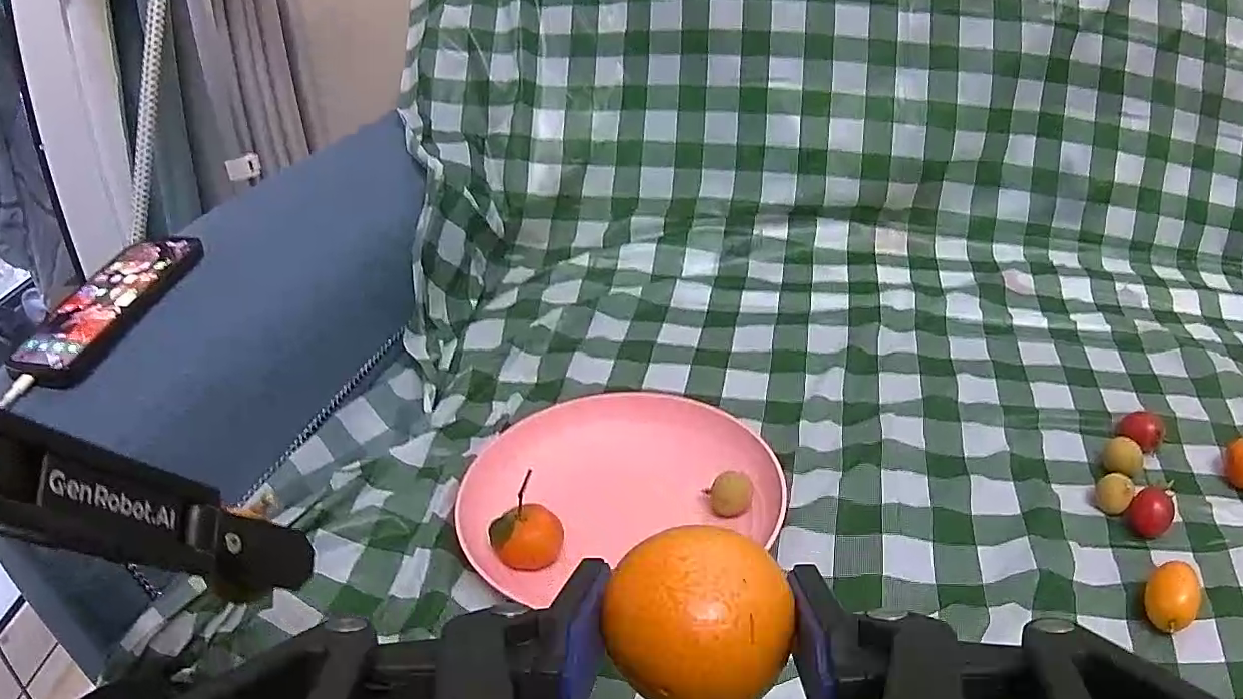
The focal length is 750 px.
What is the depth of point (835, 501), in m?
0.462
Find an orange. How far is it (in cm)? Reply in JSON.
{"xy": [700, 621], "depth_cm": 11.7}
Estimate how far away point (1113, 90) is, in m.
0.626
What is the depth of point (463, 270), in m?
0.666
